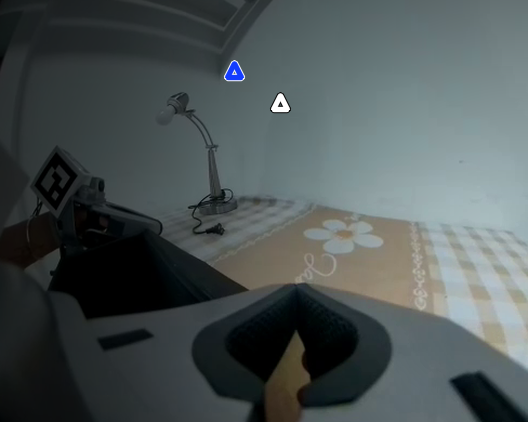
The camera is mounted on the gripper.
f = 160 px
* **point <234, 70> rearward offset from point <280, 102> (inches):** 5.1
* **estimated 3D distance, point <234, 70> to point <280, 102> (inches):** 15.5
